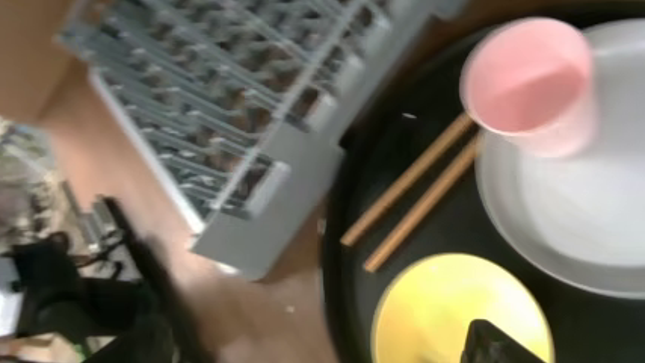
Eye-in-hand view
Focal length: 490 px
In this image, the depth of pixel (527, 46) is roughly 13 inches.
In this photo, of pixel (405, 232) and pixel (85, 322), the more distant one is pixel (85, 322).
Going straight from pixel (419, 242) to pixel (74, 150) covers 25 inches.
